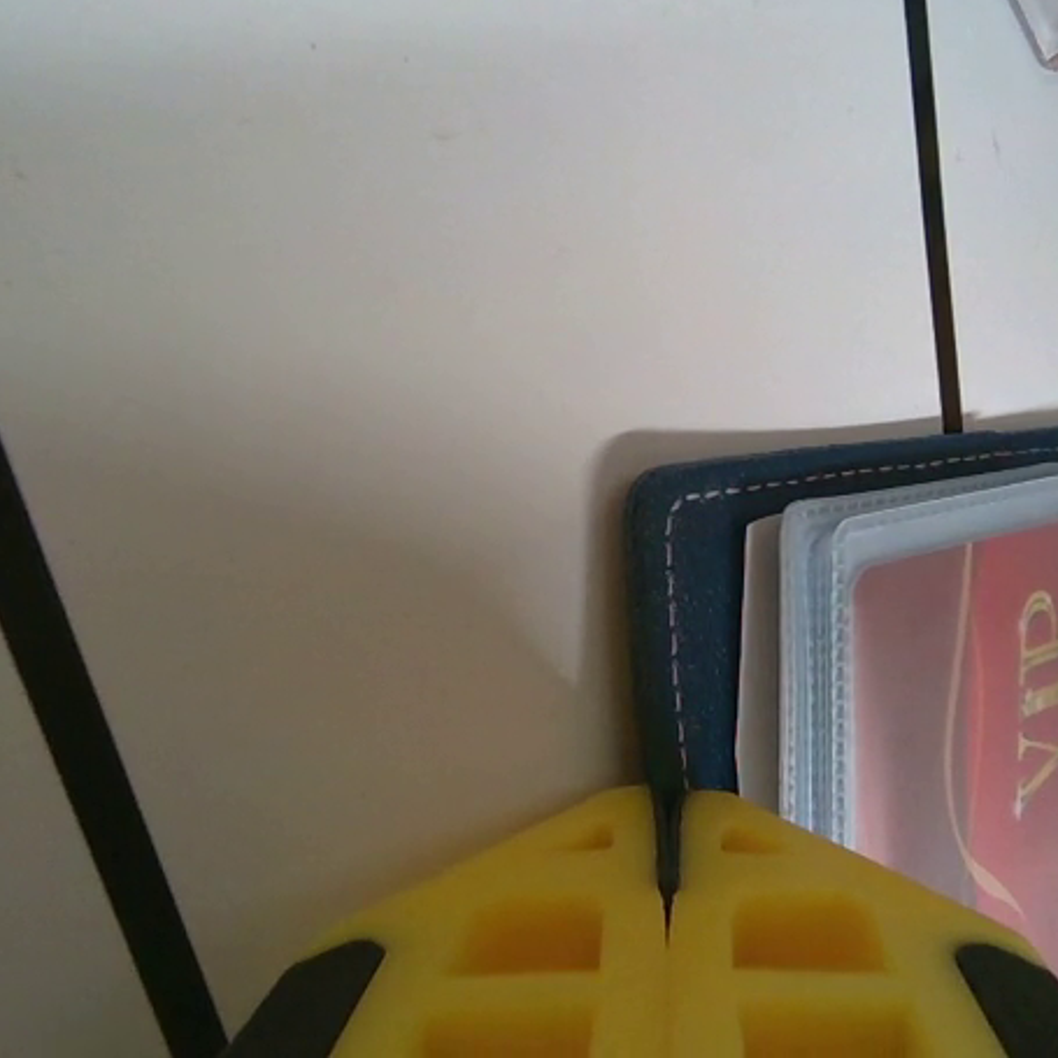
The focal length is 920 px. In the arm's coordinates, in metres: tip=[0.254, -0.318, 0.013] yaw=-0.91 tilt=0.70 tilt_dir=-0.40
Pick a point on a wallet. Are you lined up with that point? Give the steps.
Wallet: pixel (687, 615)
Where the gripper would land if lowered vertically: (640, 820)
Error right in the image: about 0.001 m
Error up in the image: about 0.024 m
Image right, in the arm's axes = (cos(yaw), sin(yaw)) = (cos(-0.91), sin(-0.91)) = (0.614, -0.790)
Image up, in the arm's axes = (-sin(yaw), cos(yaw)) = (0.790, 0.614)
Move = error right * image right + error up * image up = 0.001 * (0.614, -0.790) + 0.024 * (0.790, 0.614) = (0.020, 0.014) m
Target = tip + move = (0.254, -0.318) + (0.020, 0.014) = (0.274, -0.304) m
Distance to move = sqrt(0.020^2 + 0.014^2) = 0.024 m
Lined up (within 0.02 m)? 0.024 >= 0.02, so no
